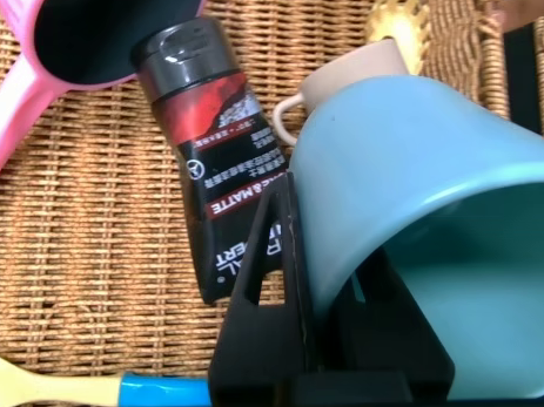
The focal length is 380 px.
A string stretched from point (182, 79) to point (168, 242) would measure 8.5 centimetres.
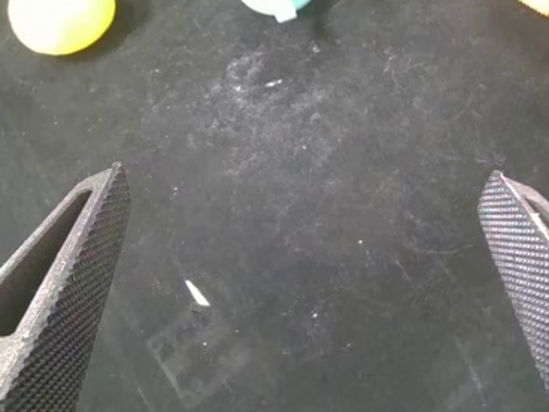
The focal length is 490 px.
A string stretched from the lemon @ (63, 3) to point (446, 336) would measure 34.8 centimetres.
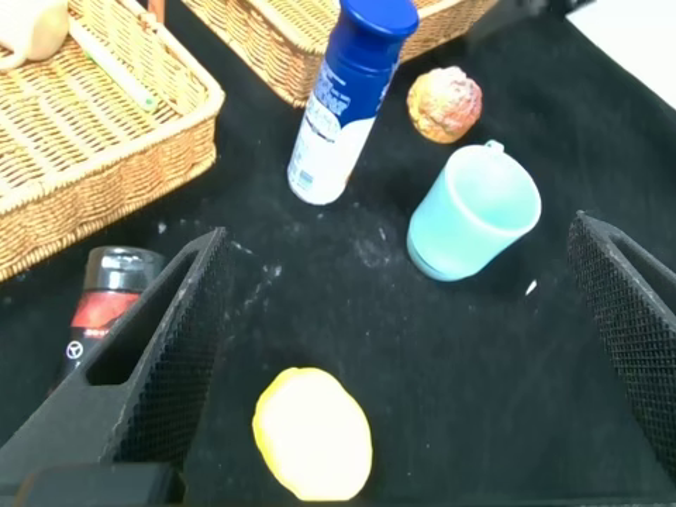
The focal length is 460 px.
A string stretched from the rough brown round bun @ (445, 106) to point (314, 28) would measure 17.8 centimetres.
